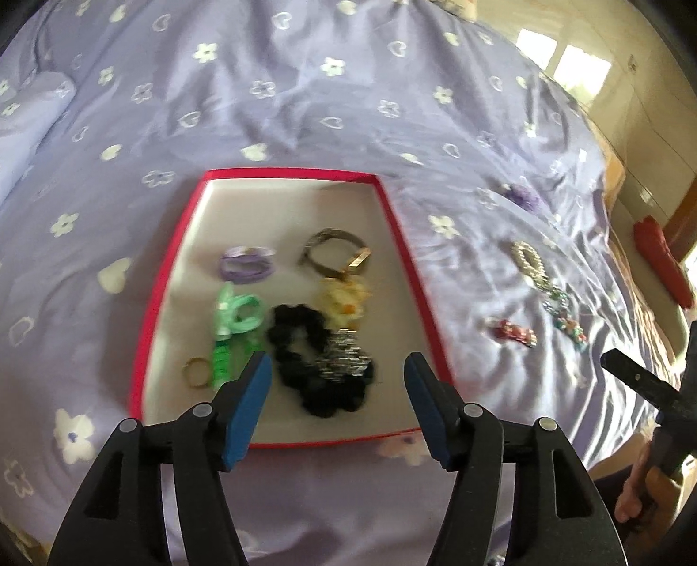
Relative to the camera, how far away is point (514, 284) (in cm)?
30.3

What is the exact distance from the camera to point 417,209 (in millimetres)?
338

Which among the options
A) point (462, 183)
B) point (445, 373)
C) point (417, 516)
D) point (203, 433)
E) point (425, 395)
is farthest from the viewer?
point (462, 183)

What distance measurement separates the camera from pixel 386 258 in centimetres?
26.5

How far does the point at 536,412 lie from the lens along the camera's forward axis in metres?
0.18

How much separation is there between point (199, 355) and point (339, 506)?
13.8 centimetres

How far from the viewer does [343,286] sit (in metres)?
0.21

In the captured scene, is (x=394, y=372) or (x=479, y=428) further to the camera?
(x=394, y=372)

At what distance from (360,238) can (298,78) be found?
1.163 ft

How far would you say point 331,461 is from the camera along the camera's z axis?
0.14 meters

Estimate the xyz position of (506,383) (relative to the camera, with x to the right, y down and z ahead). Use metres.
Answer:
(0.143, 0.089, 0.203)

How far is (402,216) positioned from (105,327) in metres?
0.34

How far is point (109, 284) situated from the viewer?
174 mm

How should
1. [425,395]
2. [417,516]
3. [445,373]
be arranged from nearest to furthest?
1. [425,395]
2. [417,516]
3. [445,373]

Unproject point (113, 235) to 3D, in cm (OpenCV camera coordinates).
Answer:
(-24.4, -5.1, 20.3)

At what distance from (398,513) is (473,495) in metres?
0.11

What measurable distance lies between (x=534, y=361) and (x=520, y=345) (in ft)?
0.08

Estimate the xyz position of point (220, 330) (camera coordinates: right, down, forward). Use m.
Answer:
(-0.085, 0.031, 0.166)

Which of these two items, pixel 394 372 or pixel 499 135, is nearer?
pixel 394 372

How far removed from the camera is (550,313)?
288 millimetres

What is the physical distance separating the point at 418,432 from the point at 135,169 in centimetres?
43.3

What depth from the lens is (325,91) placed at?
41.3 cm
